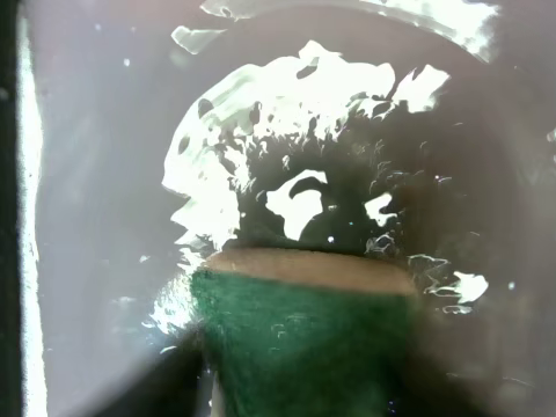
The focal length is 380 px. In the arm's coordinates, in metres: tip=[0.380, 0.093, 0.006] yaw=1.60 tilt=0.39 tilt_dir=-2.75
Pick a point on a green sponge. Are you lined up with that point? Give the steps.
Green sponge: at (306, 343)
Where the gripper would land: (290, 345)
Offset right in the picture ≈ 0.005 m
Offset up in the picture ≈ 0.009 m
Picture right, in the arm's axes = (cos(yaw), sin(yaw)) = (cos(1.60), sin(1.60)) = (-0.029, 1.000)
Picture up, in the arm's axes = (-sin(yaw), cos(yaw)) = (-1.000, -0.029)
Move = offset right * picture right + offset up * picture up = 0.005 * (-0.029, 1.000) + 0.009 * (-1.000, -0.029) = (-0.009, 0.005) m
Target = tip + move = (0.380, 0.093) + (-0.009, 0.005) = (0.371, 0.098) m
Length of the move = sqrt((-0.009)^2 + 0.005^2) = 0.010 m
Lined up (within 0.02 m)? 0.010 < 0.02, so yes
